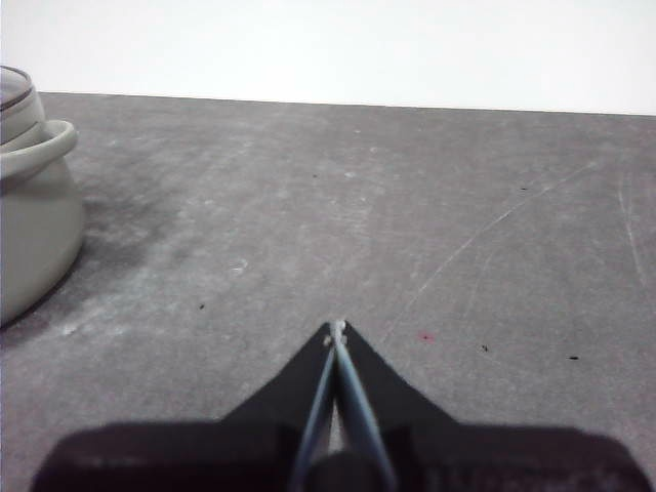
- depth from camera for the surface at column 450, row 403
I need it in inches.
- 10.2 in
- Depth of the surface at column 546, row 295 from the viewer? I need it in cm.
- 33.6 cm
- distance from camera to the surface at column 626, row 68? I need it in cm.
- 65.5 cm
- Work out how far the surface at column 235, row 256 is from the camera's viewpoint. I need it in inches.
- 15.2 in
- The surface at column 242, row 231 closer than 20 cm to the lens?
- no
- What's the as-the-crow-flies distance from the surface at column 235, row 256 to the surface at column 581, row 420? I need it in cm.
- 26.9 cm
